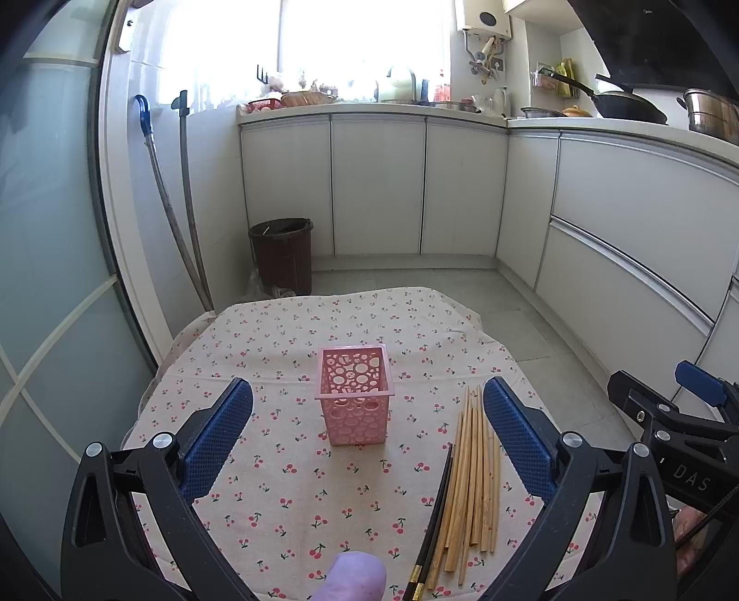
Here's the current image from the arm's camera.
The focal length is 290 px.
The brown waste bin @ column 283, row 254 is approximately 225 mm in width.
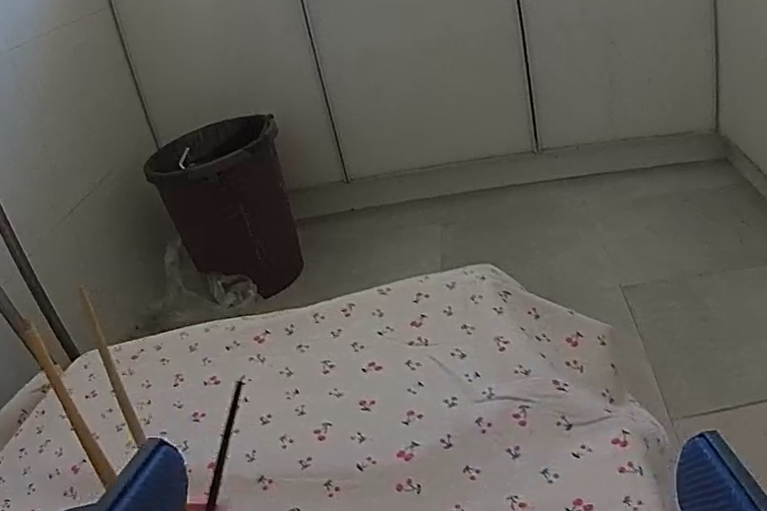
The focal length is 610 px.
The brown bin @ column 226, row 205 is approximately 218 mm in width.
